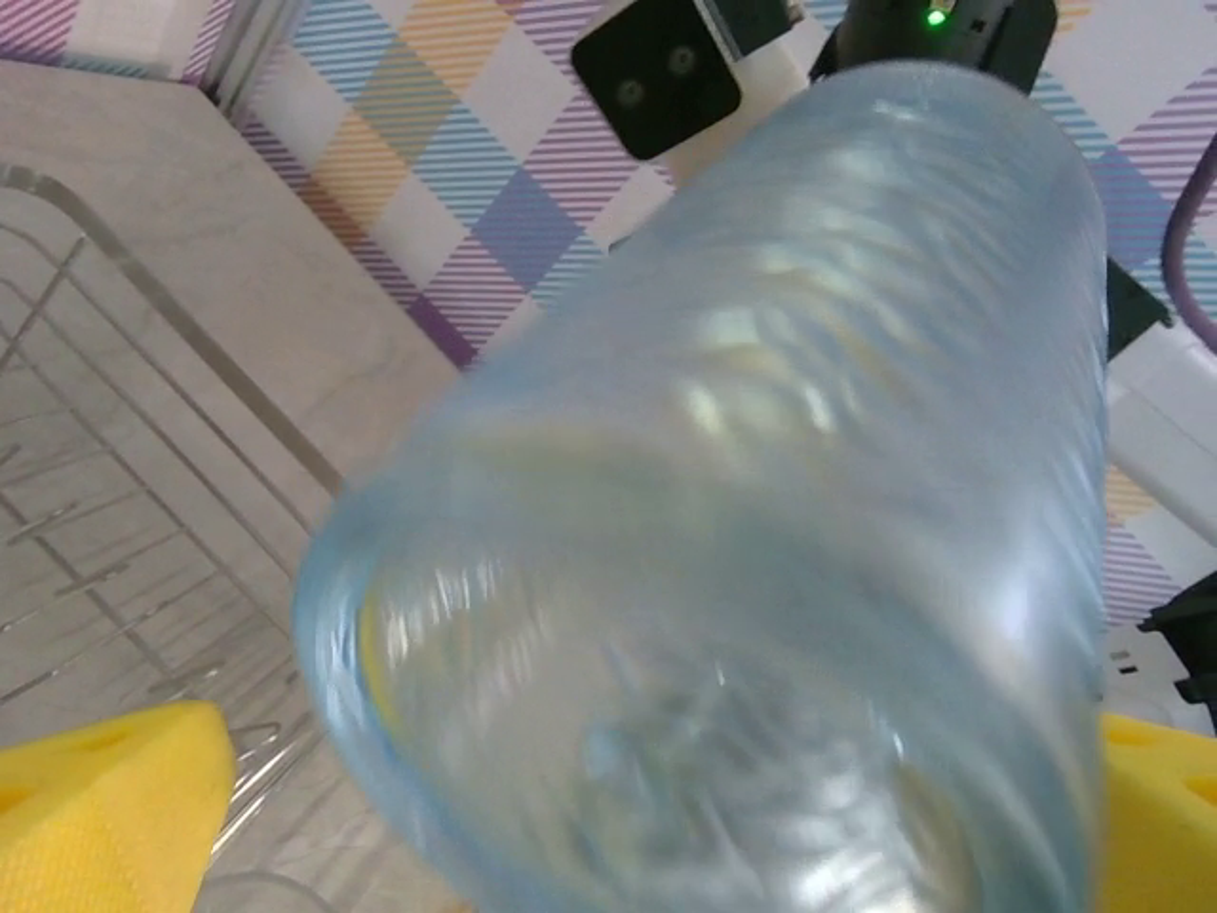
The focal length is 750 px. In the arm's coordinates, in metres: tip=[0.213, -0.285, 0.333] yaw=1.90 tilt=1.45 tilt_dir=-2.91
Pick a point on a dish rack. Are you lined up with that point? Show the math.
Dish rack: pixel (162, 495)
Spot straight below the gripper: below the image
Offset right in the image ~ -0.079 m
Offset up in the image ~ 0.285 m
Image right, in the arm's axes = (cos(yaw), sin(yaw)) = (cos(1.90), sin(1.90)) = (-0.323, 0.946)
Image up, in the arm's axes = (-sin(yaw), cos(yaw)) = (-0.946, -0.323)
Move = offset right * image right + offset up * image up = -0.079 * (-0.323, 0.946) + 0.285 * (-0.946, -0.323) = (-0.244, -0.167) m
Goal = tip + move = (0.213, -0.285) + (-0.244, -0.167) = (-0.031, -0.452) m
Distance to move = sqrt((-0.244)**2 + (-0.167)**2) = 0.296 m
Lined up (within 0.02 m)? 0.296 >= 0.02, so no
